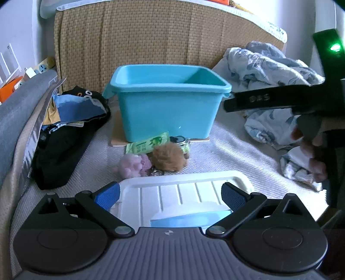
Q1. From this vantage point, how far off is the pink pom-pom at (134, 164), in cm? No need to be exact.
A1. Approximately 27 cm

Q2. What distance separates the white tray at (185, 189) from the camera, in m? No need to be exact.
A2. Approximately 0.27 m

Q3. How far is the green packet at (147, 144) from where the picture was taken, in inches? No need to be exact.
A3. Approximately 14 in

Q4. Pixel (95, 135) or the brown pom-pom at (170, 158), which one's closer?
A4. The brown pom-pom at (170, 158)

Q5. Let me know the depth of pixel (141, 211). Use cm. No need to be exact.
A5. Approximately 23 cm

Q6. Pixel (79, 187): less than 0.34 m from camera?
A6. Yes

